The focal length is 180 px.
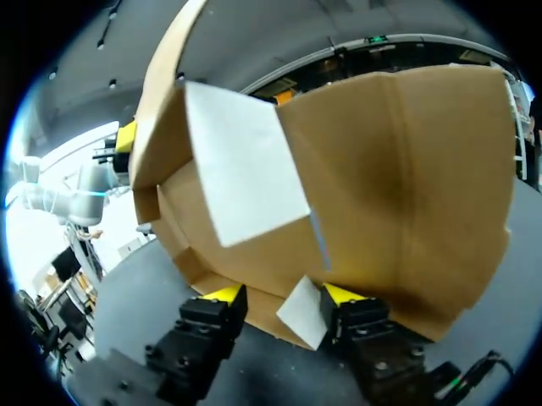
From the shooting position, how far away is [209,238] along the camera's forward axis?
169 millimetres

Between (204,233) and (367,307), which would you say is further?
(204,233)

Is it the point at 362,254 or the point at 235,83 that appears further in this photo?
the point at 235,83

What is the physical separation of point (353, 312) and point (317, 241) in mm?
42

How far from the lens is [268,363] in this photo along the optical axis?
0.092 meters

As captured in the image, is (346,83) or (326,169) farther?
(326,169)

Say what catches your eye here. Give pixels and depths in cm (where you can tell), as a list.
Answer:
- larger white rectangular sheet (246,168)
- box (406,186): 5.2 cm

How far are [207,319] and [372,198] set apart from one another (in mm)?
88

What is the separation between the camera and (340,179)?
6.6 centimetres

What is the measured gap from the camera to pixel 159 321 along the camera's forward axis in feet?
0.477

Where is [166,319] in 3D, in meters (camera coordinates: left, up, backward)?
(0.138, -0.121, -0.150)

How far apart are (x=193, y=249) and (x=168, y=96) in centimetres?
21.4

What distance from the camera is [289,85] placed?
118.23 inches

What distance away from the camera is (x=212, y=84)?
261.1cm

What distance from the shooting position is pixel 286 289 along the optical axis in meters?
0.142

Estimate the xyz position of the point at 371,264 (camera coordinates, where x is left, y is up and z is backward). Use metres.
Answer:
(-0.045, -0.024, -0.080)

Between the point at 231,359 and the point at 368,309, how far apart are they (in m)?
0.106

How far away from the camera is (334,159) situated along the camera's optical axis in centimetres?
6.3
